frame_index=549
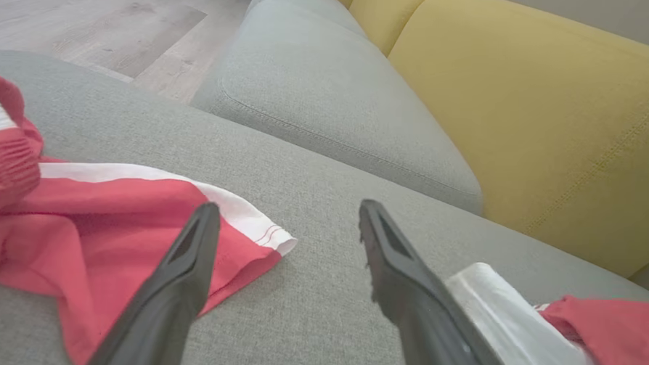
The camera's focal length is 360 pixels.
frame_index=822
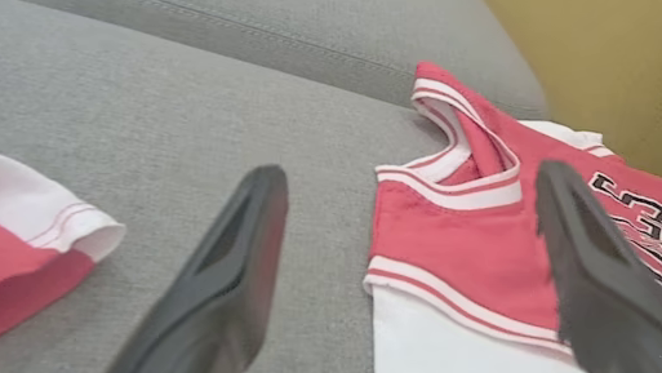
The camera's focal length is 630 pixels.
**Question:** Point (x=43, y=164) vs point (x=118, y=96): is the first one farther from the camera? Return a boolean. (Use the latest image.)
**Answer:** False

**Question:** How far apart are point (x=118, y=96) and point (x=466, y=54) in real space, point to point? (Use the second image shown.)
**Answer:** Approx. 41.3 centimeters.

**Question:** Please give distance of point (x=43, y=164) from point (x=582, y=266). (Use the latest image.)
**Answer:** Approx. 23.5 centimeters.

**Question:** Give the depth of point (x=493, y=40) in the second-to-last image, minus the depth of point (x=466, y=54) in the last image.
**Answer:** 29.0 centimeters.

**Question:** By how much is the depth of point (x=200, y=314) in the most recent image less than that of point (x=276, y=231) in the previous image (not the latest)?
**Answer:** 15.3 centimeters.

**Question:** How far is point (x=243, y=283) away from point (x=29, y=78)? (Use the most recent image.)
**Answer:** Approx. 26.8 centimeters.

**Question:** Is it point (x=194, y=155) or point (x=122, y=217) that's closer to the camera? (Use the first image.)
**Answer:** Point (x=122, y=217).

